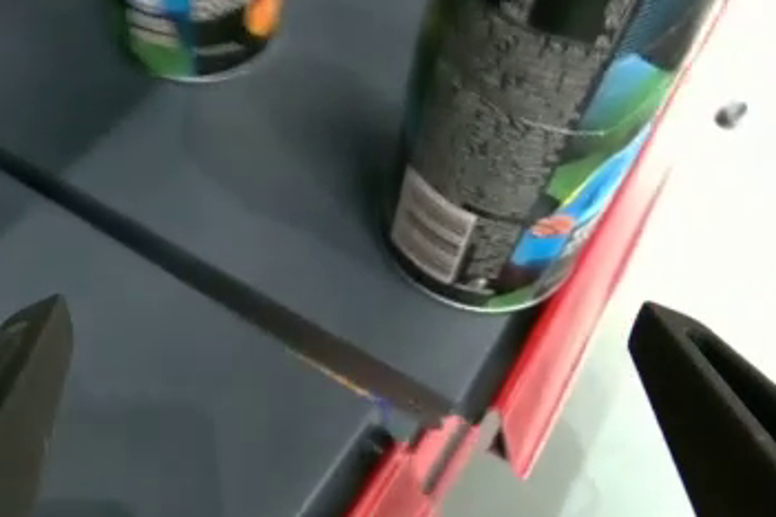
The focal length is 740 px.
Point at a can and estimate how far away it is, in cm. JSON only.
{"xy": [560, 27], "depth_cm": 15.2}
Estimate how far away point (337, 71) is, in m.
0.284
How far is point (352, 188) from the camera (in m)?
0.256
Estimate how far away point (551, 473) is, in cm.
116.7
